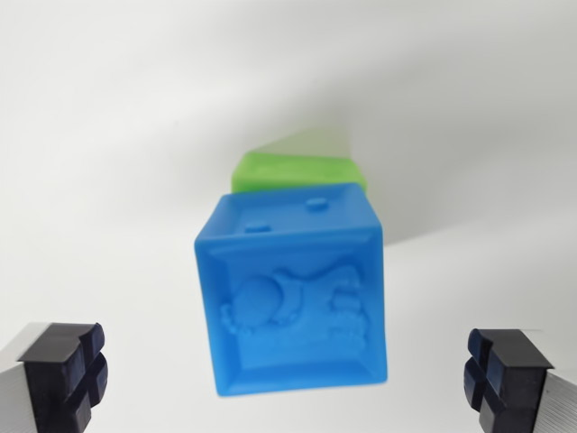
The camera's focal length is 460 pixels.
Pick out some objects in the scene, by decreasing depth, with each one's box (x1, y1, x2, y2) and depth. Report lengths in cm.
green toy block: [232, 152, 367, 193], 19.4 cm
blue toy block: [195, 184, 387, 396], 13.5 cm

